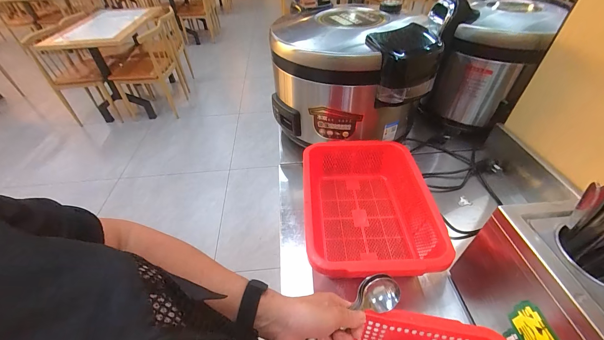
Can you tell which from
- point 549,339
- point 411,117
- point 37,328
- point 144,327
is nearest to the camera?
point 37,328

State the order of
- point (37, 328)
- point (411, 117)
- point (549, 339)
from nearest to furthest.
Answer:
point (37, 328) < point (549, 339) < point (411, 117)

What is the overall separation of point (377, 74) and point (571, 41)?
43.1cm

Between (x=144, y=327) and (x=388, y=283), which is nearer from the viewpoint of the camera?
(x=144, y=327)

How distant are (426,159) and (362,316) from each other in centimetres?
59.3

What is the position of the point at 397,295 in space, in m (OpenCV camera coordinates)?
(0.134, 0.176, 0.367)

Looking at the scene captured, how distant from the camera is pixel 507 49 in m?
0.682

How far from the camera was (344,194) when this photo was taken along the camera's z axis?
2.227ft

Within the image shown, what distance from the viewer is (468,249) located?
471 mm

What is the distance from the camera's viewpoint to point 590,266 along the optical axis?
1.184ft

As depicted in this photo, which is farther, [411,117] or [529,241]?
[411,117]

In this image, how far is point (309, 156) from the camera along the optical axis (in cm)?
66.3

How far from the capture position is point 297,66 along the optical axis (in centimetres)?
62.9

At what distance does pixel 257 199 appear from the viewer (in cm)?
175.5

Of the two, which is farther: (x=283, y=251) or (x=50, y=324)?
(x=283, y=251)

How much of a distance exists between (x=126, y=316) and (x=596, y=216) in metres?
0.531

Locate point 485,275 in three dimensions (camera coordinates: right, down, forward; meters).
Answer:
(0.350, 0.201, 0.500)

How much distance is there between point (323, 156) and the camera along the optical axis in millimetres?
672

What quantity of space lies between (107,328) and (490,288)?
599 millimetres

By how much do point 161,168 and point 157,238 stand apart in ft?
6.217

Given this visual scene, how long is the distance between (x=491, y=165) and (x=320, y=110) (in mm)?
496

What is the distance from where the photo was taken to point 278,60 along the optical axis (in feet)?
2.204

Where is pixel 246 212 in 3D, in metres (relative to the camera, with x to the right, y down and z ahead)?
(-0.346, 0.260, 1.626)
